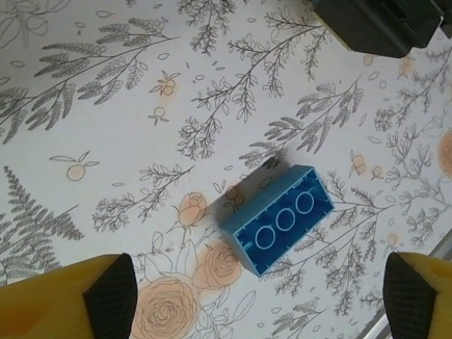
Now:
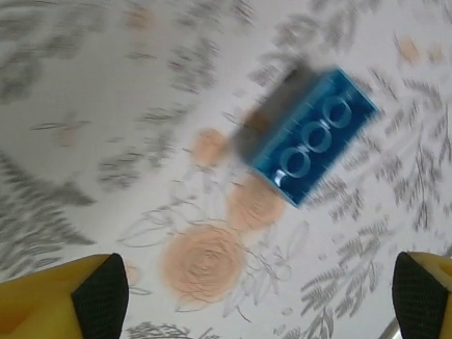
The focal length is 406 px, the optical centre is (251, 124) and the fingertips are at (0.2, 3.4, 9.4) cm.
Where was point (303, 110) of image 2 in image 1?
[280, 194]
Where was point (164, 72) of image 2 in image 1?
[174, 136]
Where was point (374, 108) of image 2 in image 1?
[331, 206]
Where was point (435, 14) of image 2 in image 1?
[382, 141]
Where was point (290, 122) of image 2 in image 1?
[269, 202]
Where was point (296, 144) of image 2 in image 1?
[268, 220]
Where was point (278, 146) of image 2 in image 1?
[254, 219]
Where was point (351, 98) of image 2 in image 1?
[316, 193]
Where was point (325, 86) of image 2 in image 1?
[299, 179]
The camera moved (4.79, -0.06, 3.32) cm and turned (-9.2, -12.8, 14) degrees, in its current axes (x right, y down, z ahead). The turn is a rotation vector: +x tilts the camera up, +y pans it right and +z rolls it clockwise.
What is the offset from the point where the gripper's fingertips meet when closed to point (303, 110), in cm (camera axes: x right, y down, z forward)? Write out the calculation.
In image 1: (280, 194)
Lens distortion: small
Corrected for the turn = (280, 194) rotated by (9.2, 12.8, -14) degrees = (381, 109)
Shift in x = 381 - 303 = 78 px
Pixels from centre = 381 - 251 = 130 px
Depth = (focal length × move right - pixels from centre × move ahead) / shift = (406 × 4.79 - 130 × 3.32) / 78 = (1944.74 - 431.6) / 78 = 1513.14 / 78 = 19.4 cm
Right of the camera = (x - centre x) × depth / focal length = (303 - 251) × 19.4 / 406 = 2.5 cm
Down from the camera = (y - centre y) × depth / focal length = (110 - 124) × 19.4 / 406 = -0.7 cm
From the fingertips = (right, down, depth) - fingertips = (2.5, -0.7, 19.4) - (0.2, 3.4, 9.4) = (2.3, -4.1, 10.0) cm
Would the fingertips close on that exact spot? no
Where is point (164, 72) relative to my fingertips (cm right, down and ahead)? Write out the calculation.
In image 1: (174, 136)
Lens distortion: small
Corrected for the turn = (174, 136) rotated by (9.2, 12.8, -14) degrees = (262, 78)
Shift in x = 262 - 164 = 98 px
Pixels from centre = 262 - 251 = 11 px
Depth = (focal length × move right - pixels from centre × move ahead) / shift = (406 × 4.79 - 11 × 3.32) / 98 = (1944.74 - 36.52) / 98 = 1908.22 / 98 = 19.5 cm
Right of the camera = (x - centre x) × depth / focal length = (164 - 251) × 19.5 / 406 = -4.2 cm
Down from the camera = (y - centre y) × depth / focal length = (72 - 124) × 19.5 / 406 = -2.5 cm
From the fingertips = (right, down, depth) - fingertips = (-4.2, -2.5, 19.5) - (0.2, 3.4, 9.4) = (-4.4, -5.9, 10.1) cm
Would the fingertips close on that exact spot? no
